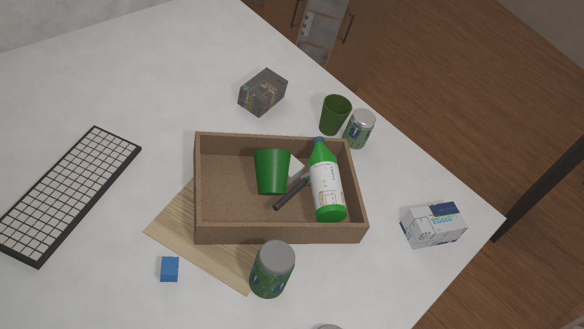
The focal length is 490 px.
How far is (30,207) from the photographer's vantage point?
1.00m

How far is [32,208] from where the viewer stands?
1.00m

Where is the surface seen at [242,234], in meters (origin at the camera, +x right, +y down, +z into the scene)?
(-0.106, 0.149, 1.039)

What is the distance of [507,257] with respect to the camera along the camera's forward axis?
7.680ft

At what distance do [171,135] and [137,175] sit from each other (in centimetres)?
14.8

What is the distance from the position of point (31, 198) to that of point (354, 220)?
0.70 meters

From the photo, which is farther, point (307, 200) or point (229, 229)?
point (307, 200)

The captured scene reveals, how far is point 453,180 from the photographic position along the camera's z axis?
4.407 ft

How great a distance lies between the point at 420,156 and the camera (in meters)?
1.37

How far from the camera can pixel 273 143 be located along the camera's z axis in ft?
3.95

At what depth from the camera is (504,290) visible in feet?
7.27

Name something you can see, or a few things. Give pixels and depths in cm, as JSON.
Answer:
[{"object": "jar", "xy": [359, 128], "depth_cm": 126.8}, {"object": "block", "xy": [169, 269], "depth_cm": 97.0}, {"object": "bottle", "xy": [326, 184], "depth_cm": 107.8}, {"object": "box", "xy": [433, 225], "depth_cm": 114.0}]

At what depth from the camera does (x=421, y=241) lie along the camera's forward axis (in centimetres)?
114.1

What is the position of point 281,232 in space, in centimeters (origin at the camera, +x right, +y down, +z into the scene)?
(-2.3, 14.7, 105.4)

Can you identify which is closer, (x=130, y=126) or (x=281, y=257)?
(x=281, y=257)

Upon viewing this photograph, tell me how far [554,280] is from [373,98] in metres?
1.33

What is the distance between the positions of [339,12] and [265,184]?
1772 millimetres

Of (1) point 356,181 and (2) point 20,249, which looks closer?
(2) point 20,249
